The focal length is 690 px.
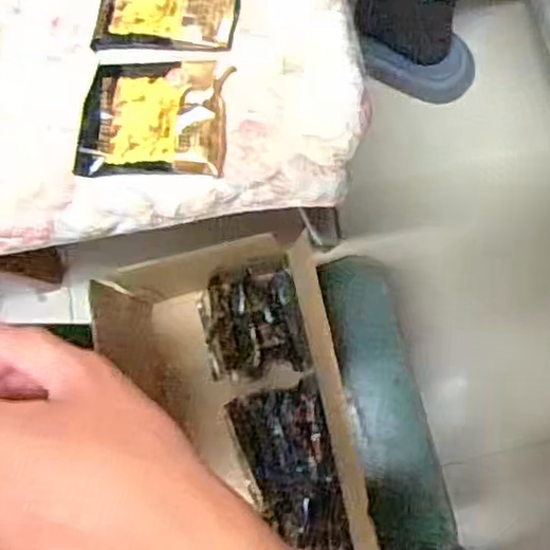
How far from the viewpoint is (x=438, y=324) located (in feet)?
2.810

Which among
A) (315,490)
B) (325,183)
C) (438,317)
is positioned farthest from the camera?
(438,317)

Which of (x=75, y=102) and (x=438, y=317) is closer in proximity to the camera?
(x=75, y=102)

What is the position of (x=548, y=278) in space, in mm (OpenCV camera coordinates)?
(355, 4, 852)

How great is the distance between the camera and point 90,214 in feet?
1.450

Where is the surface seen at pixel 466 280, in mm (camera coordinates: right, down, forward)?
(249, 6, 861)

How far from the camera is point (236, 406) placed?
548mm

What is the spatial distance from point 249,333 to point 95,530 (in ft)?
0.960

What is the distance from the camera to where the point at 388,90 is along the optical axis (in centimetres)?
87.9

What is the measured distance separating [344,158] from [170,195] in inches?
4.33

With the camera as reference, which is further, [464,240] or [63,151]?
[464,240]

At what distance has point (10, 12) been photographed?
47.6 cm

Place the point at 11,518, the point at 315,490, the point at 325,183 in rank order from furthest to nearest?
1. the point at 315,490
2. the point at 325,183
3. the point at 11,518

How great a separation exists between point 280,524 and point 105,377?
278 millimetres

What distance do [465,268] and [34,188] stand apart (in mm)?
577

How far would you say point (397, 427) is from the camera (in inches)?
23.96

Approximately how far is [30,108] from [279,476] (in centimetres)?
31.2

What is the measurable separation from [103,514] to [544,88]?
0.818 m

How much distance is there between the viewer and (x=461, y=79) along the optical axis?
85.9 cm

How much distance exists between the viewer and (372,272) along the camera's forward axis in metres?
0.646

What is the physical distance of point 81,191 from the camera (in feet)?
1.446

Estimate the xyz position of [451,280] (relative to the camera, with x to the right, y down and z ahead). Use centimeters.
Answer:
(22.8, 0.5, 86.2)

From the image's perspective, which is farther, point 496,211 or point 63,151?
point 496,211
